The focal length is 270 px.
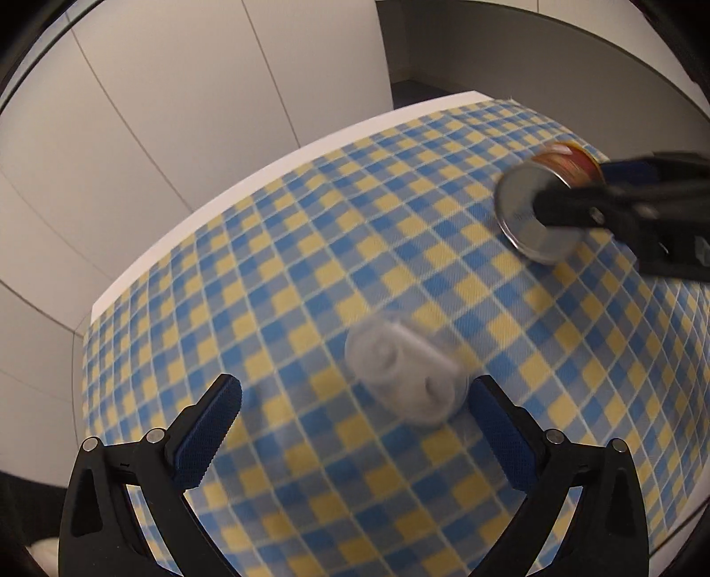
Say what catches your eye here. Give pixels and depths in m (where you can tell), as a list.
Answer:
- checked tablecloth (311,248): 0.171 m
- clear plastic lid (405,372)

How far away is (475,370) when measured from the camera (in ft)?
0.394

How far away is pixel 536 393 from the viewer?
10.8 centimetres

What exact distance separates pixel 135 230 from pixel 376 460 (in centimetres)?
107.3

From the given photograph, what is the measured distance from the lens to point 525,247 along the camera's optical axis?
0.132m

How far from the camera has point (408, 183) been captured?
7.27 inches

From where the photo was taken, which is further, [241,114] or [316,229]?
[241,114]

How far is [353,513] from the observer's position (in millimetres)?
100

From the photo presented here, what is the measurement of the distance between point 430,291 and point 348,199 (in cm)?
9.2

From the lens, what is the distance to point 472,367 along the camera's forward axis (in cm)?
12.1

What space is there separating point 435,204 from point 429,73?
1.735 metres

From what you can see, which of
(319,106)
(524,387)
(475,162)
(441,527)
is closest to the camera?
(441,527)

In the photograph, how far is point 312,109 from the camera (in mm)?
792

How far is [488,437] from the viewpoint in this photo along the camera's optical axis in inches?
3.50

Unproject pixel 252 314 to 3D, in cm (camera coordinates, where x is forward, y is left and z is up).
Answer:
(15.8, 6.1, -0.7)

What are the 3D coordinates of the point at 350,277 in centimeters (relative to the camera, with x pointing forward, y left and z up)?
(15.6, 0.2, 1.4)

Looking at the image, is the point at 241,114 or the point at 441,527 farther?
the point at 241,114

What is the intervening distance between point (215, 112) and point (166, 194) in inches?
12.89
